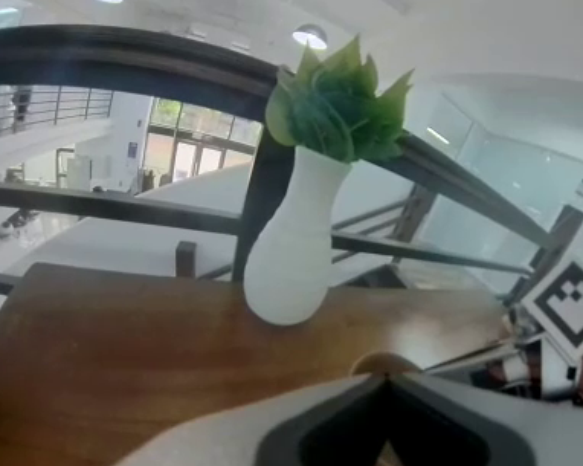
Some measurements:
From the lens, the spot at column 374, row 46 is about 353.1 cm away.
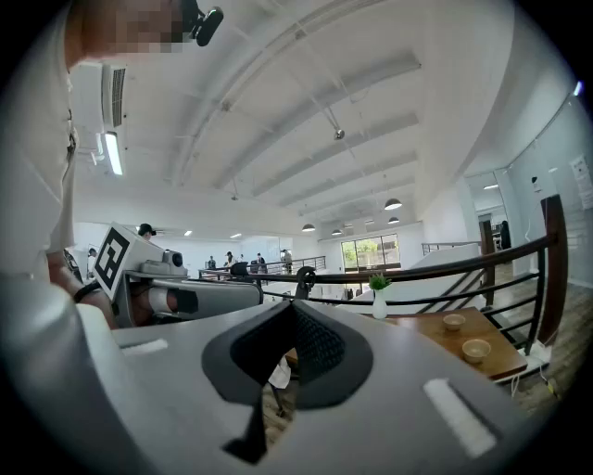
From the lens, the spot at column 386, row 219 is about 638.4 cm away.
